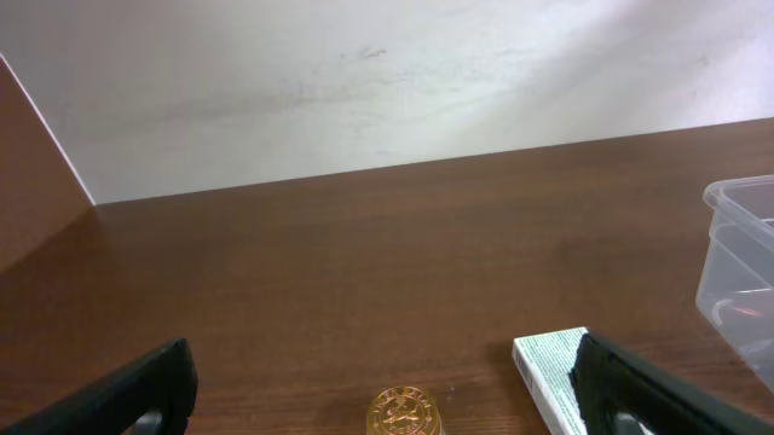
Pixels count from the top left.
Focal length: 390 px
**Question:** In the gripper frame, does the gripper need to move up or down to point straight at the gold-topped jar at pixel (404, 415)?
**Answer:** down

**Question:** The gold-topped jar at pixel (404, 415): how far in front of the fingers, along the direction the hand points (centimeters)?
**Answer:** 6.8

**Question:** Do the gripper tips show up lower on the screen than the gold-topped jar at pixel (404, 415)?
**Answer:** no

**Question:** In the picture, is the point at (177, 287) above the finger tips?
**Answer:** yes

